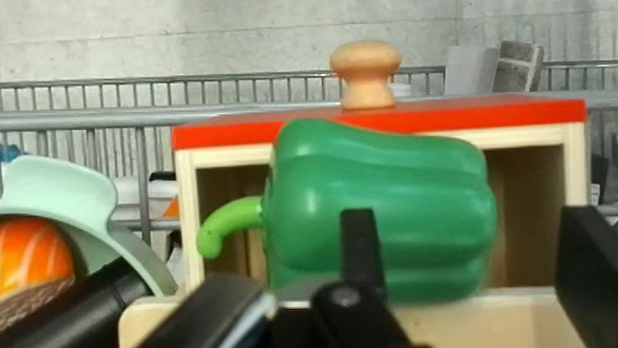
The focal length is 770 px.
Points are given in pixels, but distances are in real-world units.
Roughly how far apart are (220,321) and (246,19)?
0.910 metres

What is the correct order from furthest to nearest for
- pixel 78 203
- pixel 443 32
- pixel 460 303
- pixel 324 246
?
pixel 443 32 > pixel 78 203 > pixel 460 303 > pixel 324 246

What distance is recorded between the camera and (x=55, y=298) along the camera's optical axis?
0.936ft

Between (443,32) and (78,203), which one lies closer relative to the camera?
(78,203)

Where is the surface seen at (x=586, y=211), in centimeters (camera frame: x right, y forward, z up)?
(5.8, 15.9, -0.8)

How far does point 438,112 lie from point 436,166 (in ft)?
0.083

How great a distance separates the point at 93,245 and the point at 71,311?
33 millimetres

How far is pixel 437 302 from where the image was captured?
0.641 feet

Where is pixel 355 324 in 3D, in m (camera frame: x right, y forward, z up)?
(0.007, 0.117, -0.023)

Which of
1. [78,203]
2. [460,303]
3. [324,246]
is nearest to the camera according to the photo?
[324,246]

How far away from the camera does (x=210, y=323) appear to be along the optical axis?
0.116 meters

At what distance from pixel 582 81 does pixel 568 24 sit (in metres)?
0.107

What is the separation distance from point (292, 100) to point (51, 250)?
615 mm

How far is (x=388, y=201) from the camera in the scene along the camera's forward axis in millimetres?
182

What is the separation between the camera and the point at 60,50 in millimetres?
1015

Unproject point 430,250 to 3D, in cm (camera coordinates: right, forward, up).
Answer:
(2.9, 18.5, -1.8)

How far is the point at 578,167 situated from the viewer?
0.208 meters

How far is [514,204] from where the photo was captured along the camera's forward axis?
23.2cm

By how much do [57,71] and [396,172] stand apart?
2.993ft

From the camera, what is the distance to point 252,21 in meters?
0.997

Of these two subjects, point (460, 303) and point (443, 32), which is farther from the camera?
point (443, 32)

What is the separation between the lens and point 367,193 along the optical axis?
0.596ft

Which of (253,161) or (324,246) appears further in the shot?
(253,161)
